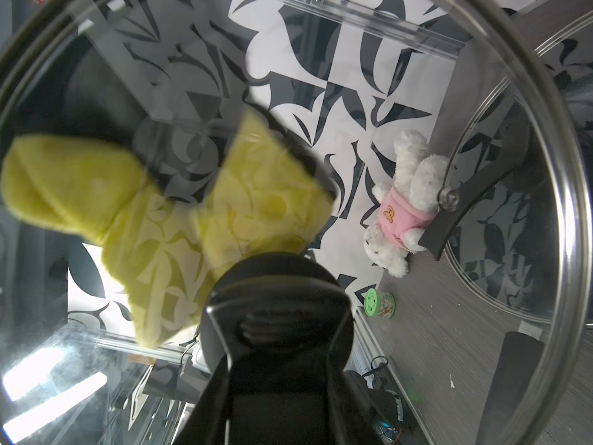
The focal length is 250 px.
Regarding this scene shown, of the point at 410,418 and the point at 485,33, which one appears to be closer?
the point at 485,33

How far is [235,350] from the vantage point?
0.08 metres

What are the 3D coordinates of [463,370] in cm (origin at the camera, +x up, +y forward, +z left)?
(-23.0, 42.6, -27.8)

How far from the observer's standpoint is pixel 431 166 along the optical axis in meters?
0.46

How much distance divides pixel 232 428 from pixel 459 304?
1.657 feet

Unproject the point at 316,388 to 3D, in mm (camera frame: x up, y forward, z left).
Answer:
(-49, 78, -6)

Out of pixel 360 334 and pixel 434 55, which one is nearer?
pixel 434 55

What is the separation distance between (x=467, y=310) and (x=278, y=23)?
728mm

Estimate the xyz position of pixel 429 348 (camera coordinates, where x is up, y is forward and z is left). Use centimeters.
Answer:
(-23.4, 50.8, -26.4)

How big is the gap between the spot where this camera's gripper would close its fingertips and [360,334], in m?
0.77

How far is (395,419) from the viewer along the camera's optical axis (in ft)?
1.72

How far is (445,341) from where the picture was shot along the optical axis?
0.47 metres

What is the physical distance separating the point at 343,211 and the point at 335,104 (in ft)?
0.91

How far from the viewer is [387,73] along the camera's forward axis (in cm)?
66.8

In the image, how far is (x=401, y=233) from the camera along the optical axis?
55.9 centimetres

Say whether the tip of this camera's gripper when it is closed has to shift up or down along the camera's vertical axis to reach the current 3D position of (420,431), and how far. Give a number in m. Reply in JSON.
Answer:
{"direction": "down", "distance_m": 0.320}

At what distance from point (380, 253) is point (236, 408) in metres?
0.57

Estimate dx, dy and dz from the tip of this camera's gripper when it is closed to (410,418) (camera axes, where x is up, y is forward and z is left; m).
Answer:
(-0.321, 0.420, -0.235)

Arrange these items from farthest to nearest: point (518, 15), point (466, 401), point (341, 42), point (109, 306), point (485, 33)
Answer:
1. point (109, 306)
2. point (341, 42)
3. point (518, 15)
4. point (466, 401)
5. point (485, 33)

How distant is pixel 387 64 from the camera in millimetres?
663

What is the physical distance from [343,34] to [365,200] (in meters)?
0.41

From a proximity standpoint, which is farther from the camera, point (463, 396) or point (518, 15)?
point (518, 15)

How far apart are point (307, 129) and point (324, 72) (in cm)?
13.8

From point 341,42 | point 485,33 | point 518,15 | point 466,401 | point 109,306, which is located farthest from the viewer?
point 109,306

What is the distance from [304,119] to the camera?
0.69 metres

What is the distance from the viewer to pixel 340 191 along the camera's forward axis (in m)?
0.73

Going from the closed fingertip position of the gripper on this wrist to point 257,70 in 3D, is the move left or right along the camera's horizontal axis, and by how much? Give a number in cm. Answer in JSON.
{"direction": "left", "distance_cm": 10.2}
